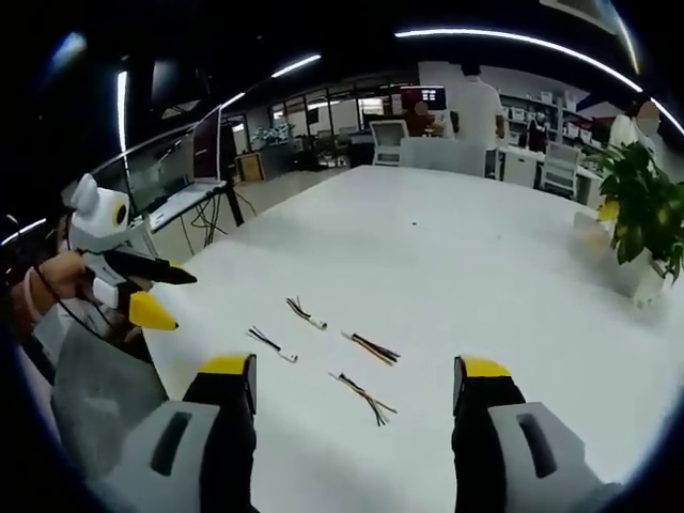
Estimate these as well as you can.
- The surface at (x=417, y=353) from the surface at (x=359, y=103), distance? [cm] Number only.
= 515.7
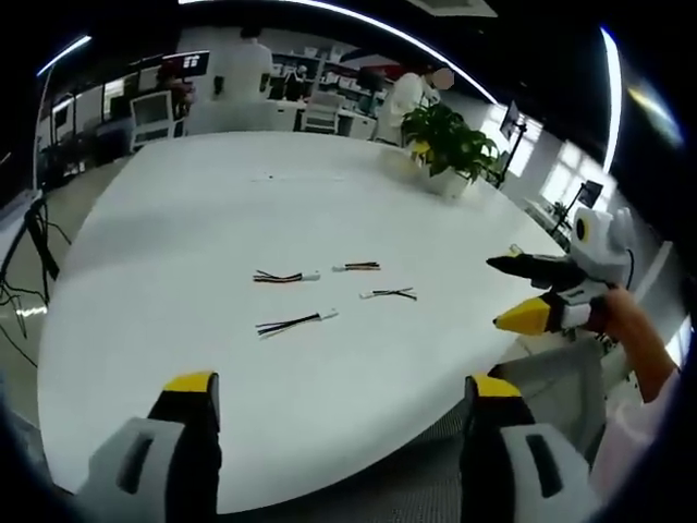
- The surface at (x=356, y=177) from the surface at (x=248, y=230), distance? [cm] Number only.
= 41.8
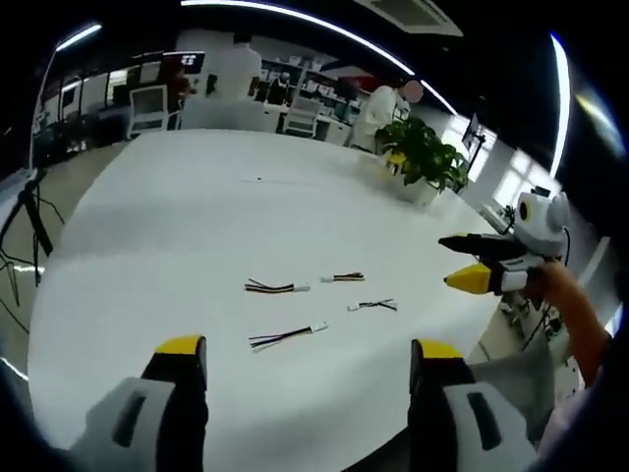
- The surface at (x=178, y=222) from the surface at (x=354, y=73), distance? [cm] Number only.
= 555.8
